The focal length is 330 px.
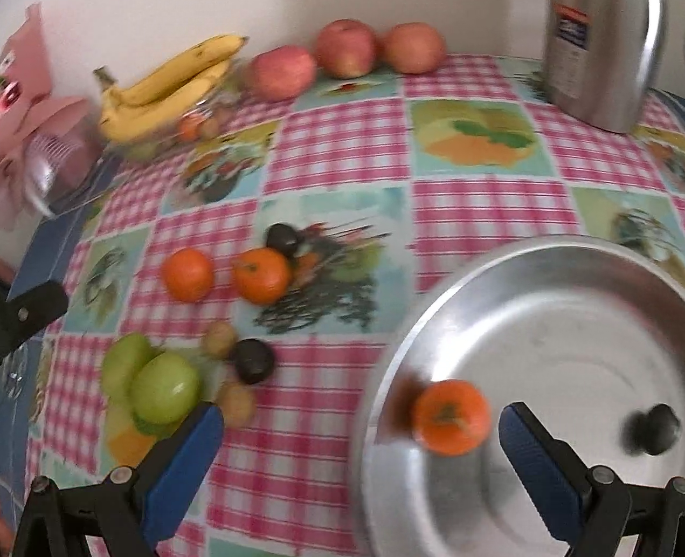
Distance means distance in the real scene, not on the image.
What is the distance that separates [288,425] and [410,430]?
7.1cm

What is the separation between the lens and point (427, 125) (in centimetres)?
26.7

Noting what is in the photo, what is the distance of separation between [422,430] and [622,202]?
0.24 meters

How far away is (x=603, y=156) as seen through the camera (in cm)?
21.4

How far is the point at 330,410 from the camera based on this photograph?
0.17 metres

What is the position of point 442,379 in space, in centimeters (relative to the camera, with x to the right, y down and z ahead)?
(5.2, 5.2, 16.1)

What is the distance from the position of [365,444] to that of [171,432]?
5.68 inches

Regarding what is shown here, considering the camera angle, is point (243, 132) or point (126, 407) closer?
point (126, 407)

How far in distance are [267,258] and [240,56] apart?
34.7 centimetres

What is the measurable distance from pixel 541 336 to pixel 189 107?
1.312 ft

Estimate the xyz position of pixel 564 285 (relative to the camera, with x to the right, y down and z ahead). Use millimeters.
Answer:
(129, 1, 162)

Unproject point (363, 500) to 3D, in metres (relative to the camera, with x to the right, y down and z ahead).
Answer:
(0.008, 0.093, 0.117)

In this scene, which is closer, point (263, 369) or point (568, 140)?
point (263, 369)

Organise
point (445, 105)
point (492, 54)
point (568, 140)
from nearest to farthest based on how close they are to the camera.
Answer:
point (568, 140) → point (445, 105) → point (492, 54)

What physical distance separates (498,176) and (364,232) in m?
0.11

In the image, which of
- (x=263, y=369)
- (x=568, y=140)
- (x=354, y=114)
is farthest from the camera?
(x=354, y=114)

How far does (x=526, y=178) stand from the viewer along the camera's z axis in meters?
0.22

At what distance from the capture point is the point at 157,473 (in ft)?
0.21

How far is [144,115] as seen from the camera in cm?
31.2

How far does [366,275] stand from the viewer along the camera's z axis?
0.21 metres

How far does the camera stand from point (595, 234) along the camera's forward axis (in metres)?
0.18

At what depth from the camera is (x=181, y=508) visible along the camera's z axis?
6.7cm

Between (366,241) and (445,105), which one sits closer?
(366,241)
